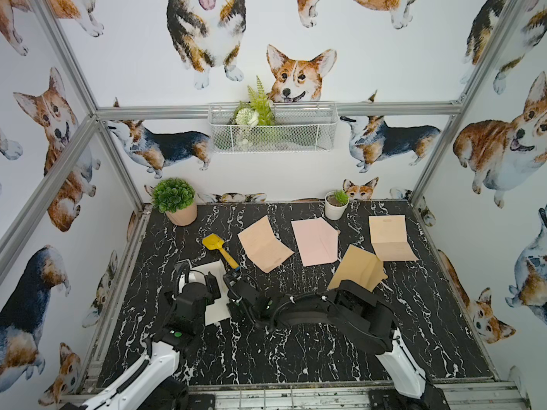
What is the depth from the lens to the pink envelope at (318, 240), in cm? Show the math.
Edges: (297, 245), (338, 236)
Physical size ≈ 16.2 cm
Apparent size = √((338 − 297)² + (245 − 236)²) = 42 px
Focal length ≈ 290 px
Distance = focal length × physical size / apparent size = 290 × 16.2 / 42 = 111.9 cm
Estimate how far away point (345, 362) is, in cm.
83.3
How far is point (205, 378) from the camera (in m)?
0.809
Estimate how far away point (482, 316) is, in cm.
91.0
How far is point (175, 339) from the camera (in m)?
0.614
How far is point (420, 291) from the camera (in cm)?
97.7
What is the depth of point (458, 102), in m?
0.934
